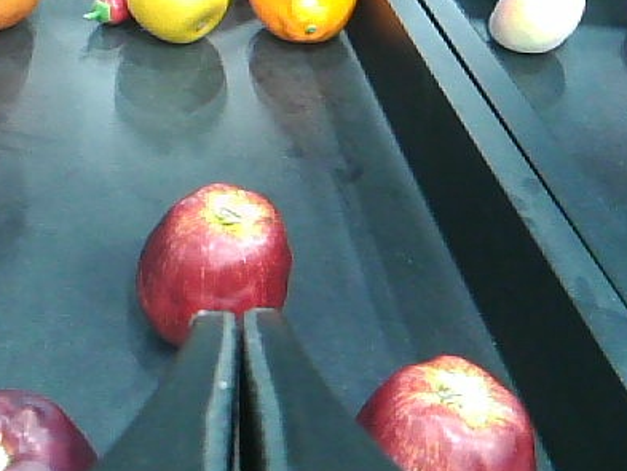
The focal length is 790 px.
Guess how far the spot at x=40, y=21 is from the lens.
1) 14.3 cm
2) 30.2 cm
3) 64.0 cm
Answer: 3)
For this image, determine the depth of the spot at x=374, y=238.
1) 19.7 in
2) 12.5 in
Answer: 1)
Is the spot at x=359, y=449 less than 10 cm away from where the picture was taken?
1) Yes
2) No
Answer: 1)
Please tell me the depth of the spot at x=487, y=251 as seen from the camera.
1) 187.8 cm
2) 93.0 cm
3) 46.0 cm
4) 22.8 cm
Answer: 3)
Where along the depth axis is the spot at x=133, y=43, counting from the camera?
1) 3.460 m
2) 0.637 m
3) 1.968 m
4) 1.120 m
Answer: 2)
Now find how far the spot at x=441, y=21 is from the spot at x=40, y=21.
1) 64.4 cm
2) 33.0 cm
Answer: 2)
